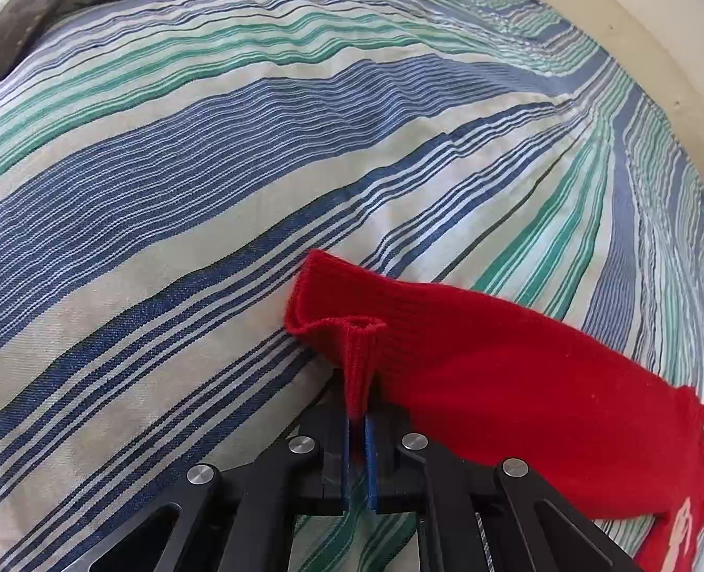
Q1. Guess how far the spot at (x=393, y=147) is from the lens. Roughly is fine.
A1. Roughly 14 centimeters

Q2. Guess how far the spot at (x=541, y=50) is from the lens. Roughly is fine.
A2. Roughly 69 centimeters

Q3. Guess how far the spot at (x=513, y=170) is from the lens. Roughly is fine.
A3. Roughly 17 centimeters

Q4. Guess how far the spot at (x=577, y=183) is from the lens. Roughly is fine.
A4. Roughly 22 centimeters

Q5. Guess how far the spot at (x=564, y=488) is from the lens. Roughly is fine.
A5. Roughly 9 centimeters

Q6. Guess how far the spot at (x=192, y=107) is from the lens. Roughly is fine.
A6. Roughly 11 centimeters

